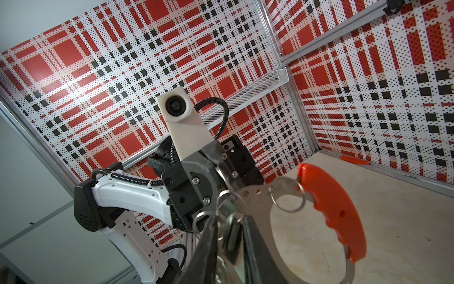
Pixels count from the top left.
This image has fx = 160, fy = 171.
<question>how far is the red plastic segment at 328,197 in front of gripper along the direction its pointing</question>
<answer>Roughly 1.9in ahead of the tips.</answer>
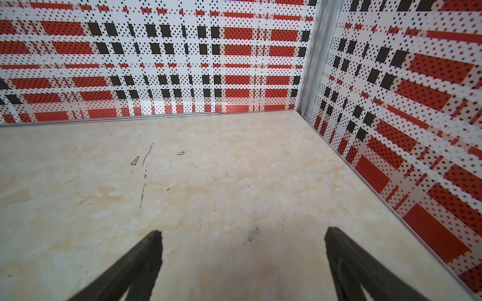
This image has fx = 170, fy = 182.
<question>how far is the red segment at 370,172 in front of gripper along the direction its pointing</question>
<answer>Roughly 8.5in ahead of the tips.</answer>
